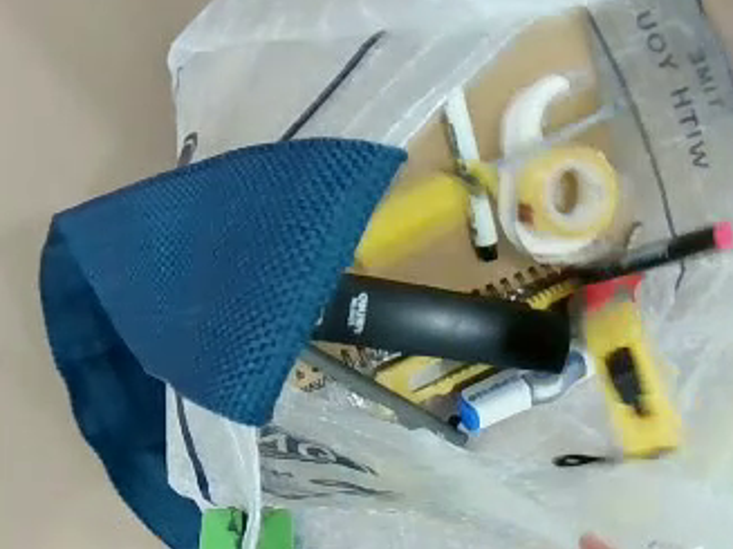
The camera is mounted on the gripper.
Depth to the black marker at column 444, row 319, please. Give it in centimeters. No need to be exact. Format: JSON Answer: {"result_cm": 34}
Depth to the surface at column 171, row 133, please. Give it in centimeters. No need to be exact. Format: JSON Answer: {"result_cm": 36}
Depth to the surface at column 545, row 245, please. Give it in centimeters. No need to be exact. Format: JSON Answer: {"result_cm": 38}
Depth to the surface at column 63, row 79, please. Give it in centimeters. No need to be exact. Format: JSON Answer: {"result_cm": 34}
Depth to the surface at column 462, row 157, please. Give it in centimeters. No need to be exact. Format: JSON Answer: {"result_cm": 37}
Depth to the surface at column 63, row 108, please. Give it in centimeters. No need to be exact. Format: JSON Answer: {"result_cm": 34}
